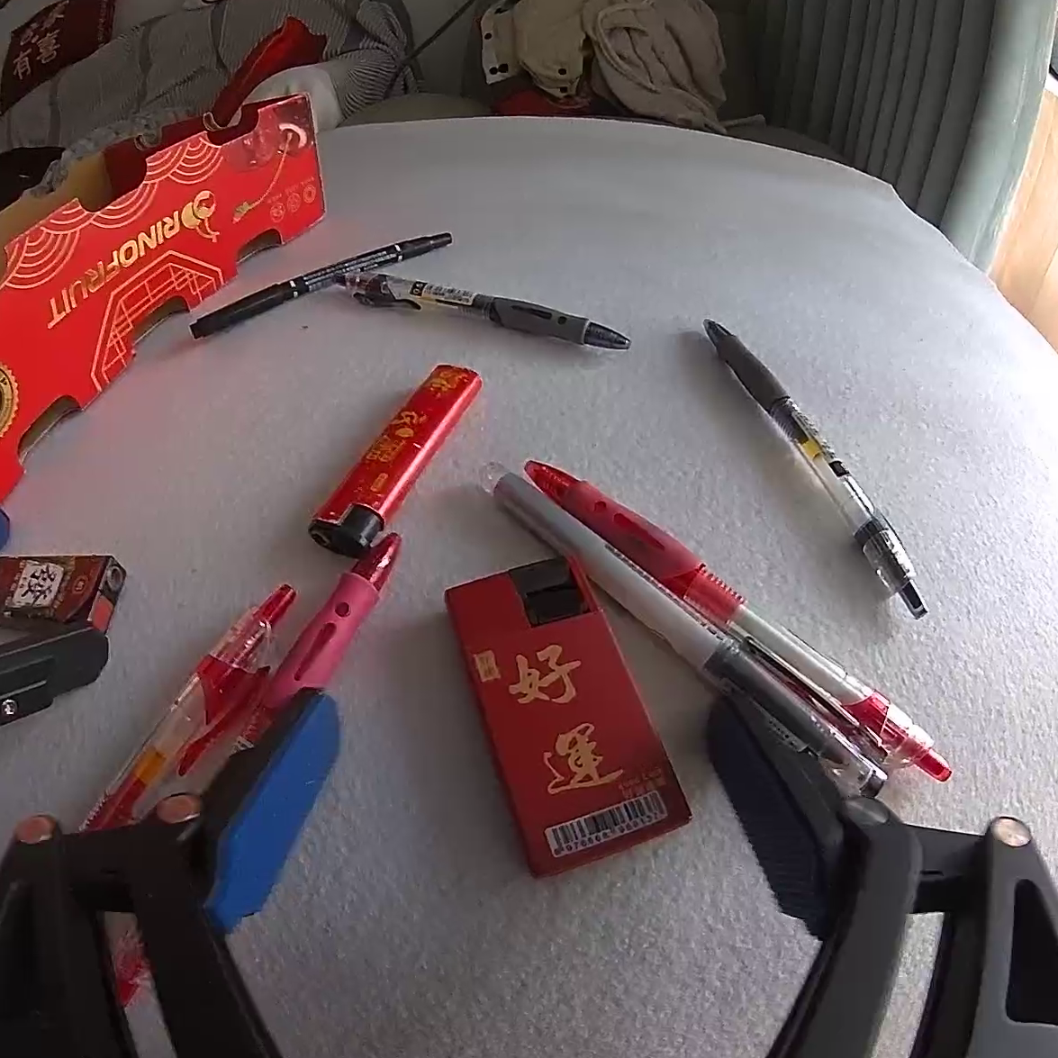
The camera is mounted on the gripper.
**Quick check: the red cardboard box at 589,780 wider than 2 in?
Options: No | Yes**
No

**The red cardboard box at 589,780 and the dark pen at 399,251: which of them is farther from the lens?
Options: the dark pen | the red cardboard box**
the dark pen

